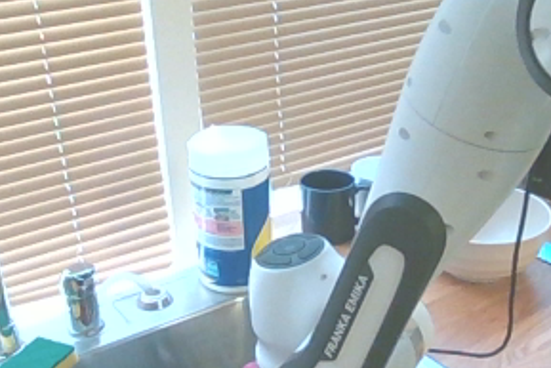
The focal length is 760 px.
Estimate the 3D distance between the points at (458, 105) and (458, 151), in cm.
3.4
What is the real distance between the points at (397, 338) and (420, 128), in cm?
15.9
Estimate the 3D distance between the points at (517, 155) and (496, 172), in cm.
1.8
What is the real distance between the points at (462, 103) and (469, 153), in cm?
3.8
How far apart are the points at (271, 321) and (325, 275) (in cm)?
7.0
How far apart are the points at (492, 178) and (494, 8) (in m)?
0.120
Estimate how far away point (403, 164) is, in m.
0.547
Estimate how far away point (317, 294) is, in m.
0.701
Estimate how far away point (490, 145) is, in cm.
51.9
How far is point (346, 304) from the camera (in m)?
0.575
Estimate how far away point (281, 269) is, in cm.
69.4
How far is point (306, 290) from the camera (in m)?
0.698
